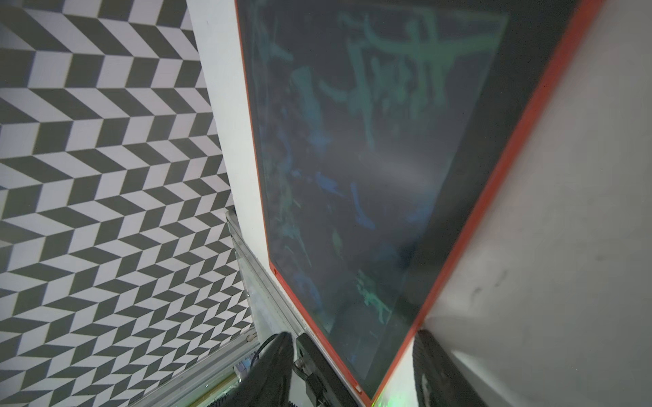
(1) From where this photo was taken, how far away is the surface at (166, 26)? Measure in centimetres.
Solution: 25.0 centimetres
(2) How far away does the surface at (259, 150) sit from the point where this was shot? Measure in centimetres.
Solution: 14.8 centimetres
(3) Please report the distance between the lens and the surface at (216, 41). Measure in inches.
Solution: 6.2 inches
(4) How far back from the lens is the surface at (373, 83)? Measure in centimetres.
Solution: 6.5 centimetres
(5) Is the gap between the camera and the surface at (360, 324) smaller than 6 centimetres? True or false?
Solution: false
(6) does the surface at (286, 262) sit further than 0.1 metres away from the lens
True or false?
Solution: true
